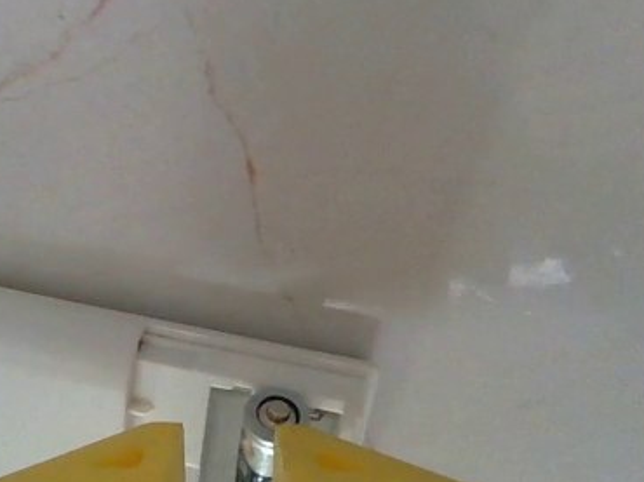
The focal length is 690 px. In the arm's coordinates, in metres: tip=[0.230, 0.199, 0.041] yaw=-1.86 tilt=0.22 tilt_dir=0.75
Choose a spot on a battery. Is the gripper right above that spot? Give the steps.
Battery: pixel (272, 408)
Spot straight below the gripper: (248, 394)
Gap right in the image: about 0.003 m
Gap up in the image: about -0.001 m
Image right, in the arm's axes = (cos(yaw), sin(yaw)) = (cos(-1.86), sin(-1.86)) = (-0.285, -0.958)
Image up, in the arm's axes = (-sin(yaw), cos(yaw)) = (0.958, -0.285)
Move = gap right * image right + gap up * image up = 0.003 * (-0.285, -0.958) + (-0.001) * (0.958, -0.285) = (-0.002, -0.003) m
Target = tip + move = (0.230, 0.199) + (-0.002, -0.003) = (0.228, 0.196) m
Length of the move = sqrt((-0.002)^2 + (-0.003)^2) = 0.004 m
Lined up (within 0.02 m)? 0.004 < 0.02, so yes
